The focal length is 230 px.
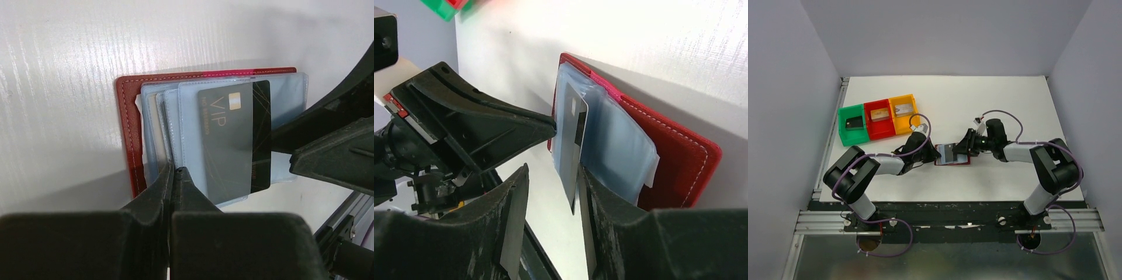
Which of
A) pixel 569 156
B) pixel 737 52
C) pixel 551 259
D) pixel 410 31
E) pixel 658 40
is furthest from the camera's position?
pixel 410 31

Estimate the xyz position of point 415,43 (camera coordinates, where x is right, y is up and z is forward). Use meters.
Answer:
(-0.372, 0.247, 0.571)

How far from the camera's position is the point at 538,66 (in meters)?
0.249

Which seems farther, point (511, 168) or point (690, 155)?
point (511, 168)

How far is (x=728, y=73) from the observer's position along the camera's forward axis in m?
0.103

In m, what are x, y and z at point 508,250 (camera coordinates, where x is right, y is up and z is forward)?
(-0.022, -0.044, 0.092)

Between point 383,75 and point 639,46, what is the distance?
0.201 m

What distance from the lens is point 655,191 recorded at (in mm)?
133

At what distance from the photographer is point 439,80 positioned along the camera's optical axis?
0.635ft

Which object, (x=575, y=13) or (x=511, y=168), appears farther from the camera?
(x=511, y=168)

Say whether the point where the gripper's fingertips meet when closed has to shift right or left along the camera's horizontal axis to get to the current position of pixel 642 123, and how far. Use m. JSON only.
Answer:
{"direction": "right", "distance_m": 0.051}

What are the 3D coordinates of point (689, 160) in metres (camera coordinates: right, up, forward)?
(0.062, -0.010, 0.111)

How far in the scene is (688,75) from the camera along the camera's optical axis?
0.118 meters

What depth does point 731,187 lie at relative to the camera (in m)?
0.110

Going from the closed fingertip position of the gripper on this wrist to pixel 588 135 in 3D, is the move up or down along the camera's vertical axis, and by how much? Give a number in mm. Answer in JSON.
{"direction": "up", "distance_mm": 23}

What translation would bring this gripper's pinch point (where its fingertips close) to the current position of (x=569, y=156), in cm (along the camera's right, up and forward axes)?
(1.1, 0.8, 3.1)

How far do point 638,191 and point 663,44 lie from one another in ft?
0.270

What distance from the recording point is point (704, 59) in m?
0.110

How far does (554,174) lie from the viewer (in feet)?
0.848

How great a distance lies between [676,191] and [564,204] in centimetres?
14.7

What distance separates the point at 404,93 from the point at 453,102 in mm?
37

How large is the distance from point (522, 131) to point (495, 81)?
21.1 centimetres

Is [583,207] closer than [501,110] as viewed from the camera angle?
Yes

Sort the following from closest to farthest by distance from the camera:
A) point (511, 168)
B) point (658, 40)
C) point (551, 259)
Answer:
1. point (658, 40)
2. point (551, 259)
3. point (511, 168)

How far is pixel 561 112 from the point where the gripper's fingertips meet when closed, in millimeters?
60

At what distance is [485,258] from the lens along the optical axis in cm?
6.6
